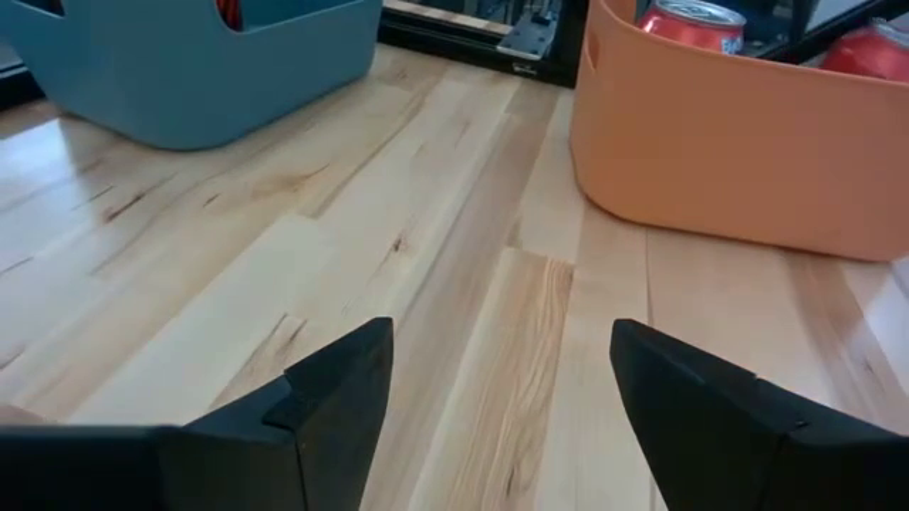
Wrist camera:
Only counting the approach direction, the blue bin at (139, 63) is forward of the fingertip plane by 18.7 cm.
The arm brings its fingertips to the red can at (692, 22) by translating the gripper 12.0 cm right, 9.4 cm up and 19.0 cm forward.
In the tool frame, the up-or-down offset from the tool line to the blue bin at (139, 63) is 7.2 cm up.
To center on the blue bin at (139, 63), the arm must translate left.
